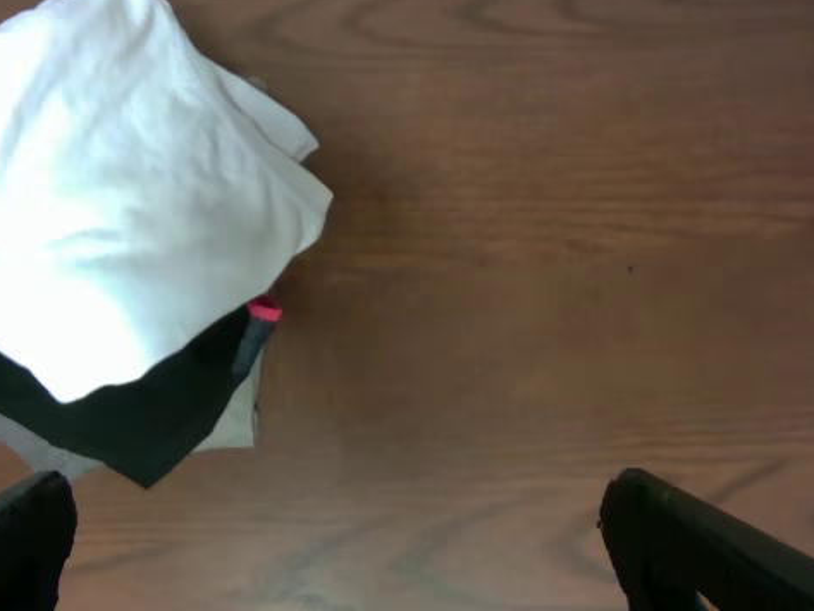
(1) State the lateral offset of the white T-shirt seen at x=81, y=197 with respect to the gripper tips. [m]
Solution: The arm's lateral step to align the jaws with the white T-shirt seen at x=81, y=197 is 0.131m to the left.
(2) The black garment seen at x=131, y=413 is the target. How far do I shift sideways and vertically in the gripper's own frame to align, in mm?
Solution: The alignment correction needed for the black garment seen at x=131, y=413 in the gripper frame is 117mm to the left and 120mm down.
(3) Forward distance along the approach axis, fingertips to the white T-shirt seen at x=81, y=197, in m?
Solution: The white T-shirt seen at x=81, y=197 lies ahead of the gripper tips, along the gripper axis, by 0.205m.
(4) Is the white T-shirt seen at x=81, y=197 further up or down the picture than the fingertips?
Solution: The white T-shirt seen at x=81, y=197 is further up in the picture.
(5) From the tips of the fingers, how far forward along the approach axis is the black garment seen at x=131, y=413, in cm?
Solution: The forward distance from the fingertips along the gripper's pointing direction to the black garment seen at x=131, y=413 is 18.1cm.
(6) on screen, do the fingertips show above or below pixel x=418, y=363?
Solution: The fingertips appear below pixel x=418, y=363 in the shot.
